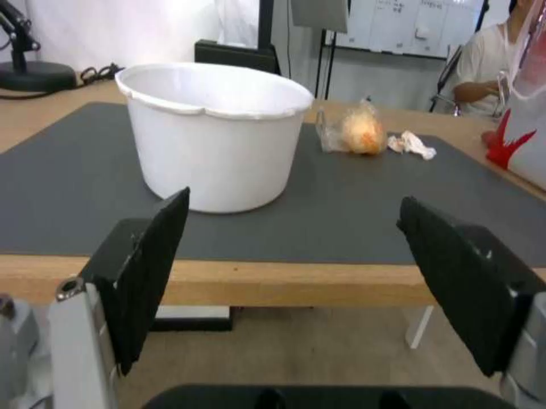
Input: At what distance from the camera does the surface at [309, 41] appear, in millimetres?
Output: approximately 2732 mm
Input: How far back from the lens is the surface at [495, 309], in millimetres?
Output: approximately 78 mm
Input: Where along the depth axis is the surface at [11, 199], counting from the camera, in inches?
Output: approximately 11.0 in
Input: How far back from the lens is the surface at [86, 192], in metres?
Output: approximately 0.307 m
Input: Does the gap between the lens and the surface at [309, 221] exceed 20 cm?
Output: yes
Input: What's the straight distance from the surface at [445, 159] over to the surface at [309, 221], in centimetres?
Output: approximately 38.0 cm
